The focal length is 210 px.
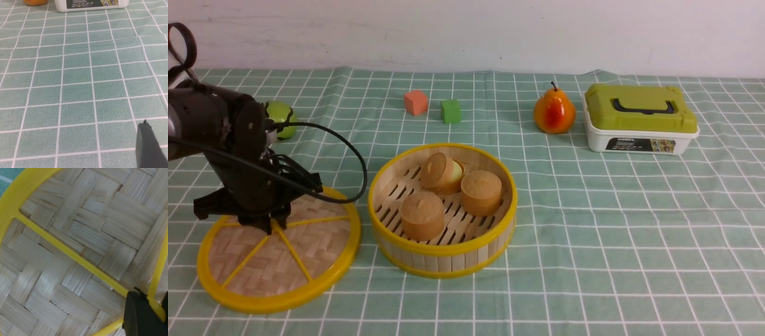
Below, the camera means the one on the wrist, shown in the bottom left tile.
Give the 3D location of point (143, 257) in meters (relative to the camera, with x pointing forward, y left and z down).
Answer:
(0.136, -0.037, 0.004)

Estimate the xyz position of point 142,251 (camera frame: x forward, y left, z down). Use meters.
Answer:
(0.136, -0.036, 0.000)

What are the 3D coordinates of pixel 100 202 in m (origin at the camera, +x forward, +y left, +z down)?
(0.139, -0.010, -0.032)

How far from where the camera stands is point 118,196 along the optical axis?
140 mm

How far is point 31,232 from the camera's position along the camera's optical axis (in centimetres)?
13.7

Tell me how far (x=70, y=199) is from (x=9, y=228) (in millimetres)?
44

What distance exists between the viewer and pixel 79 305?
139mm

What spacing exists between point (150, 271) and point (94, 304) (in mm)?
41

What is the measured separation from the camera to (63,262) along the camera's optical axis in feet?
0.456

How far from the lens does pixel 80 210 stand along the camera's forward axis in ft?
0.454

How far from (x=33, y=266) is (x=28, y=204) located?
0.041 meters

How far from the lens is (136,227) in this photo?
0.137 metres

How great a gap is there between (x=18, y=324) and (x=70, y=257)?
56 mm

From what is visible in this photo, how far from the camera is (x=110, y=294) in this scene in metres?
0.138

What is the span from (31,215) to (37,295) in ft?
0.176

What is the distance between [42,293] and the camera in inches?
5.46

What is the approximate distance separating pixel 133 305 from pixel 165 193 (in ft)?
0.255

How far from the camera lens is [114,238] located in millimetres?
137
